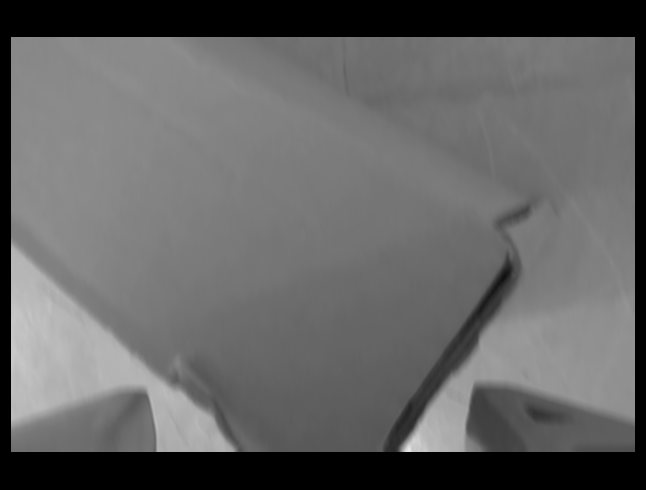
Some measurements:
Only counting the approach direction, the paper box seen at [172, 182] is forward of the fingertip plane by 1.3 centimetres.
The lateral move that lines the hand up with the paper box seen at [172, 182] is 2.1 centimetres left.
